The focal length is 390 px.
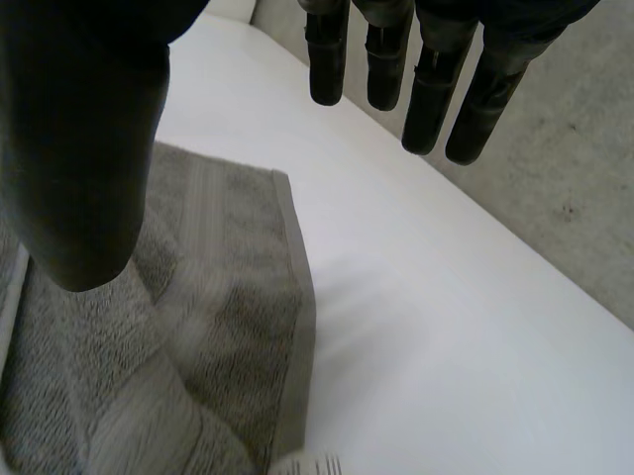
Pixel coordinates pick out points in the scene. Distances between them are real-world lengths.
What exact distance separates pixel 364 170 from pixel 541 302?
0.285 m

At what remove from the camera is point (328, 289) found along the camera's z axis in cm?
34.1

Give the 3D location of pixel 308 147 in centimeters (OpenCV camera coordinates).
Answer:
(-0.7, -12.0, 54.3)

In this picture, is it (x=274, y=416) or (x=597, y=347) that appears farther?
(x=597, y=347)

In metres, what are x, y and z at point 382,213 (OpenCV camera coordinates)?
(0.087, -0.026, 0.488)

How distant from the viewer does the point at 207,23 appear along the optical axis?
777 mm

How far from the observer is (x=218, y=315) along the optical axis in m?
0.266

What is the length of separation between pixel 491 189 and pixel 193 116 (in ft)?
1.525

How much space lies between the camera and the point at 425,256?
17.73 inches

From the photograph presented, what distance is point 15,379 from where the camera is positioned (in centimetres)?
19.1

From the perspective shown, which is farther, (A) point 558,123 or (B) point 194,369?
(A) point 558,123

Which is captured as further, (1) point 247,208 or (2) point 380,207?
(2) point 380,207

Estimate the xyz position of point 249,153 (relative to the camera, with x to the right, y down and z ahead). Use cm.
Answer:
(-7.8, -9.8, 47.5)

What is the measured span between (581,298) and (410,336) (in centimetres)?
35.2

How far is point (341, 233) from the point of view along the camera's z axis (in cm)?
41.7

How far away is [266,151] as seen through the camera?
493 millimetres

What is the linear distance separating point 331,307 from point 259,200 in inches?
5.39

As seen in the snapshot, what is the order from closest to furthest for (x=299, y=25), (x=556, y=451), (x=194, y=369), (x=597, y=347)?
(x=194, y=369) < (x=556, y=451) < (x=597, y=347) < (x=299, y=25)

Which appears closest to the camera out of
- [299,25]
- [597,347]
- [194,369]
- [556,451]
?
[194,369]

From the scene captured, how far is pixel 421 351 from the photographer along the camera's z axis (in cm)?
33.0

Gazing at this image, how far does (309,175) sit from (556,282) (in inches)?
14.83

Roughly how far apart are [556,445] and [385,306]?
0.571 feet

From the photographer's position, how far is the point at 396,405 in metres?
0.280
